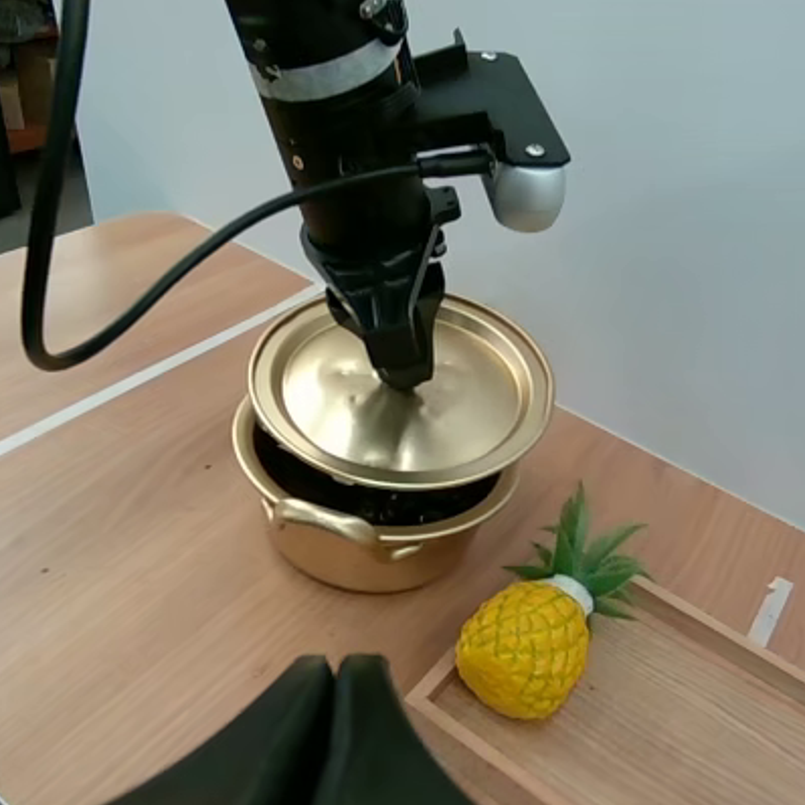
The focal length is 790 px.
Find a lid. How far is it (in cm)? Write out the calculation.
Location: (443, 433)
Endpoints: (251, 395), (553, 390)
Apparent size = √((553 - 251)² + (395 - 390)²) = 302 px
Real size ≈ 16.7 cm
Distance = focal length × real size / apparent size = 790 × 16.7 / 302 = 43.7 cm
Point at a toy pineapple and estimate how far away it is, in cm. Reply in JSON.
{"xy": [524, 646], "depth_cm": 36.1}
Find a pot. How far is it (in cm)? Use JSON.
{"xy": [298, 520], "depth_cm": 36.8}
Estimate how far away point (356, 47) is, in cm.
27.3
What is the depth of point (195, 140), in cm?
71.2
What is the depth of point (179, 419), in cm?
54.5
